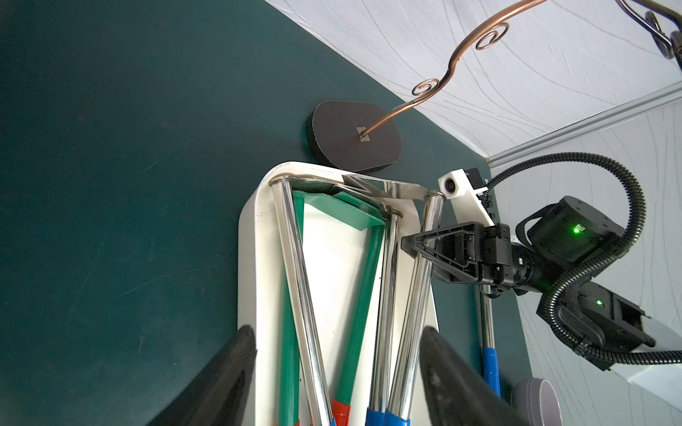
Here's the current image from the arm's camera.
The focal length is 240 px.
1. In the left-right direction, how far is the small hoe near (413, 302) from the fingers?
Right 3.3 inches.
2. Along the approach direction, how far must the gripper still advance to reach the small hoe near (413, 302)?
4.9 inches.
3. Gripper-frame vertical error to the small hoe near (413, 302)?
Down 4.6 inches.
